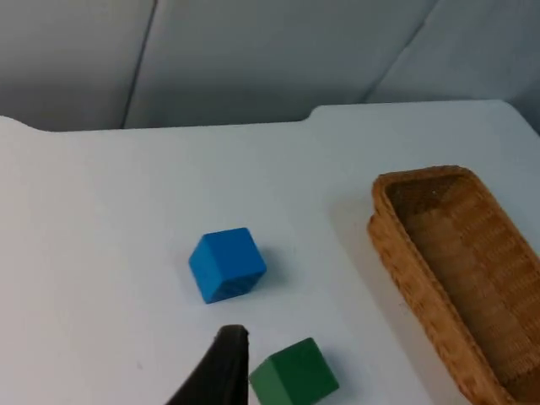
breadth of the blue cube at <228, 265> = 6.8 cm
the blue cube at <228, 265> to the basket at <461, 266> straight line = 34.2 cm
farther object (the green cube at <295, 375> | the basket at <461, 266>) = the basket
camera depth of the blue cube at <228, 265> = 48.2 cm
